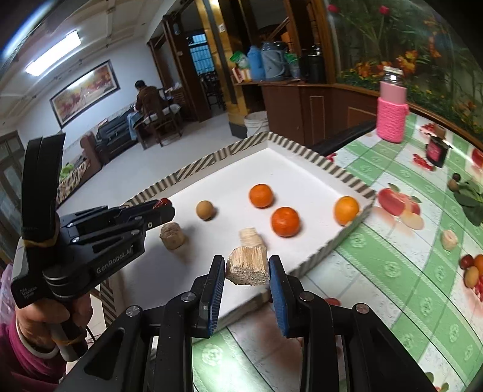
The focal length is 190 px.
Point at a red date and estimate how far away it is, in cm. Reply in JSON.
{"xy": [163, 201], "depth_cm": 18.8}
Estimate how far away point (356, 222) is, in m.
0.175
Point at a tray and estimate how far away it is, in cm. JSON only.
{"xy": [329, 241], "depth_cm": 15.1}
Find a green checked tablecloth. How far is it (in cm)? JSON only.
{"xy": [392, 286], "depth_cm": 13.8}
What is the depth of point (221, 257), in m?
0.115
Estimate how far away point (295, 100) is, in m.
1.158
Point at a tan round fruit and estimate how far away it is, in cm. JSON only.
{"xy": [204, 210], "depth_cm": 23.0}
